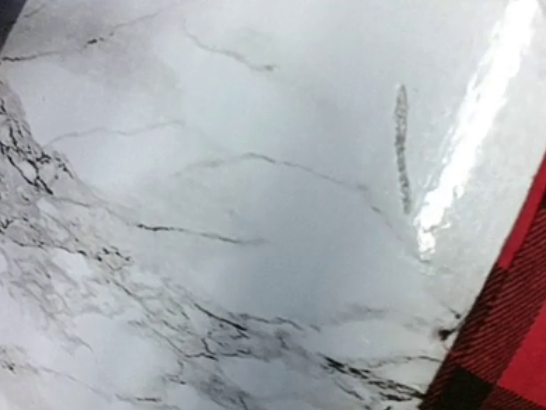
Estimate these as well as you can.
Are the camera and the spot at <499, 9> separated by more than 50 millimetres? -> yes
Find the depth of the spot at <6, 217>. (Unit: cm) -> around 12.4 centimetres
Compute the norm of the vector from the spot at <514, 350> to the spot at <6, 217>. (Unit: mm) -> around 136 millimetres
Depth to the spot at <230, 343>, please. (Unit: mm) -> around 109 millimetres
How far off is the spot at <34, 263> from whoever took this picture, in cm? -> around 12.2 centimetres
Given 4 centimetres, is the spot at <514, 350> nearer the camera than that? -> no
